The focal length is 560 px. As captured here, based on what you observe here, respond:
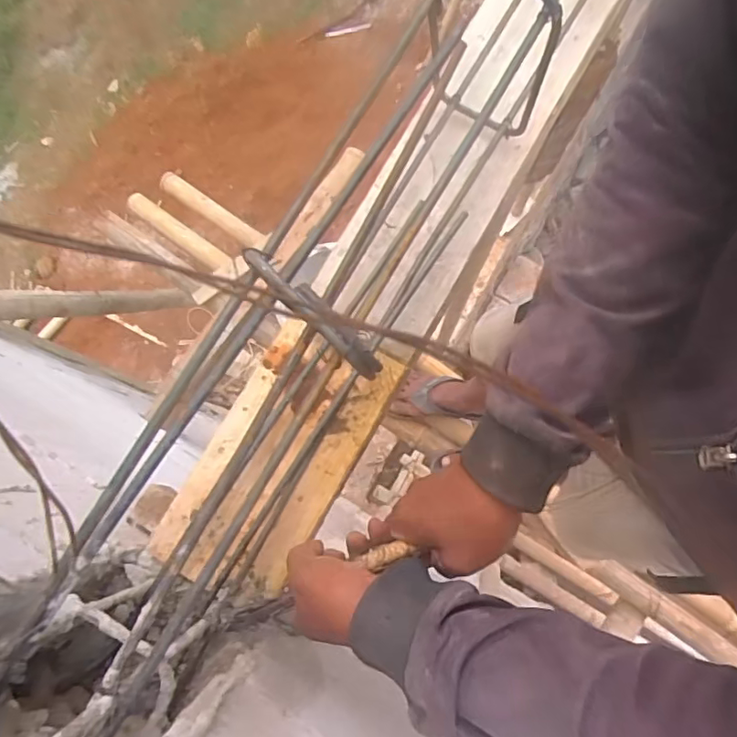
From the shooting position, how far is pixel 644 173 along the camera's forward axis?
0.949 ft

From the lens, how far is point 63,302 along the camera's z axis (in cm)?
132.9

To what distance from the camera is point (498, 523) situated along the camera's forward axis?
0.345m

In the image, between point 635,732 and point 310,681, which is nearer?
point 635,732

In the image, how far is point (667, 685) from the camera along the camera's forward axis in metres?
0.262

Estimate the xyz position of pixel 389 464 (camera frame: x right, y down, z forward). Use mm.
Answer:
(77, 344, 1997)

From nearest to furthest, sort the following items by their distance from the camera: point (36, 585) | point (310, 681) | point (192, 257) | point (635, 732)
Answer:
point (635, 732)
point (36, 585)
point (310, 681)
point (192, 257)

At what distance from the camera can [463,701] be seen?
0.289m

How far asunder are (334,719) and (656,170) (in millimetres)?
398

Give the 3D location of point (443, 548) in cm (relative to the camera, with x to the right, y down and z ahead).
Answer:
(4.8, 11.5, 35.9)

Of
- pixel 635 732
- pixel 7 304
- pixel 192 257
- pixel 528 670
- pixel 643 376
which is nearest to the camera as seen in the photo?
pixel 635 732

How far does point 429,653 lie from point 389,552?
96 mm

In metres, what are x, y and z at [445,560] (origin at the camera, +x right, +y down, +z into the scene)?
(0.050, 0.123, 0.359)

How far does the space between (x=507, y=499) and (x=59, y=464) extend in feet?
1.466

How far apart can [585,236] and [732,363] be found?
0.100 meters

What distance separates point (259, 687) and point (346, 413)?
212mm

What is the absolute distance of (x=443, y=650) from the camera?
0.293 meters

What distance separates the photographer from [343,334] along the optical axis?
11.69 inches

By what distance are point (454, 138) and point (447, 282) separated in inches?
5.68

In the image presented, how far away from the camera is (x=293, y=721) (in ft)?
1.139

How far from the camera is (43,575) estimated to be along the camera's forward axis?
32.4 cm

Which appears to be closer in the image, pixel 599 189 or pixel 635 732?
pixel 635 732

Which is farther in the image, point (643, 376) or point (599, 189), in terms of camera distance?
point (643, 376)
